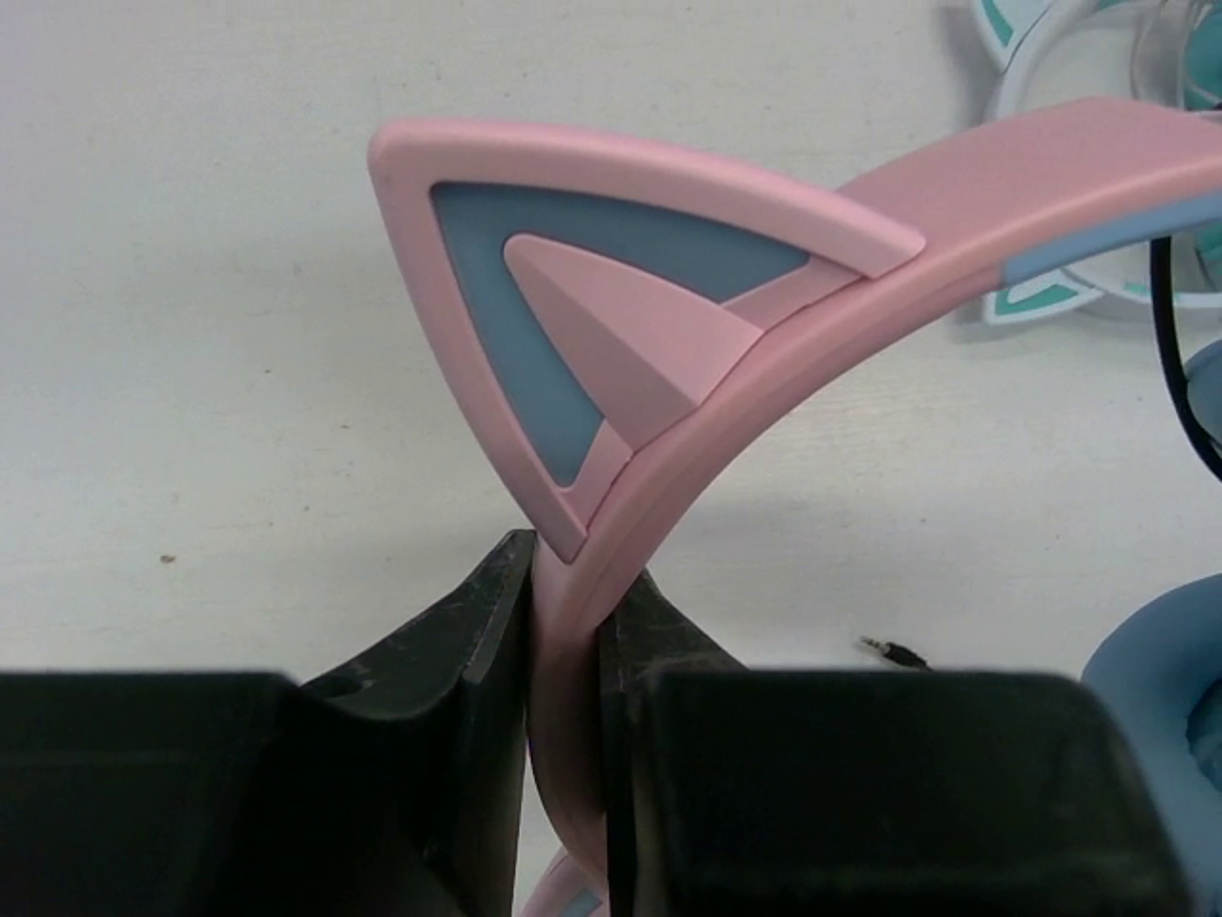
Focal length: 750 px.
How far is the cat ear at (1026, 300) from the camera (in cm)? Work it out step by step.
Physical span ~ 4.4 cm
Edge pixels: (984, 314), (1081, 284)
Apparent span = sqrt((1081 - 984)**2 + (314 - 284)**2) = 102 px
Distance from the camera = focal length * physical span / apparent span = 750 * 4.4 / 102 = 32.4 cm
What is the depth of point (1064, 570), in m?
0.358
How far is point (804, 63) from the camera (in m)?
0.376
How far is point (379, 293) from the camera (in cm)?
36.8
